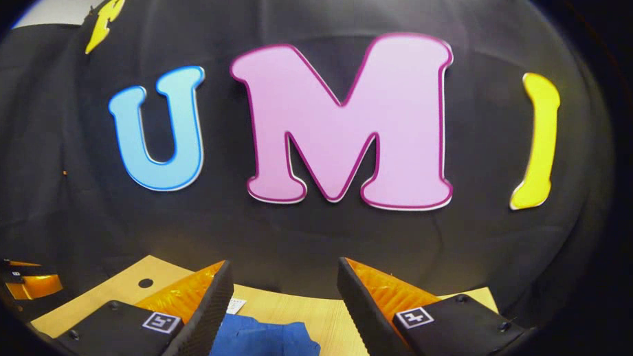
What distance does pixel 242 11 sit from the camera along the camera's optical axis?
280mm

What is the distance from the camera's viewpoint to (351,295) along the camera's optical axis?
121mm

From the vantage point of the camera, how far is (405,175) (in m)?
0.339

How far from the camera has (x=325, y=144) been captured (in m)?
0.344

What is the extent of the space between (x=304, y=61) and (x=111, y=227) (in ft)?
3.179

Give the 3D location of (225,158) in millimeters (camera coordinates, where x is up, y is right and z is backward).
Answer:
(43, -174, -394)

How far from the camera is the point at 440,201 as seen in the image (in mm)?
345

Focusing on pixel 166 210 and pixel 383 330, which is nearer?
pixel 383 330

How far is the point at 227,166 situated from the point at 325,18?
1.176 feet

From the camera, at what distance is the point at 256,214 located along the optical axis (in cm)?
42.8

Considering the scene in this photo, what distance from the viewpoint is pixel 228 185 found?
0.415 m

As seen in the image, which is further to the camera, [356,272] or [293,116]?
[293,116]

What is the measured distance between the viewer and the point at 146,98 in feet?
1.230

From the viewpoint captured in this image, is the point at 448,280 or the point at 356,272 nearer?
the point at 356,272

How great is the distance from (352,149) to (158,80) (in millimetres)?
452

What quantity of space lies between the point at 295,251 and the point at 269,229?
7.8 centimetres

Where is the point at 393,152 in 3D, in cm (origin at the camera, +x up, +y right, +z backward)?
(4.5, 12.2, -32.9)
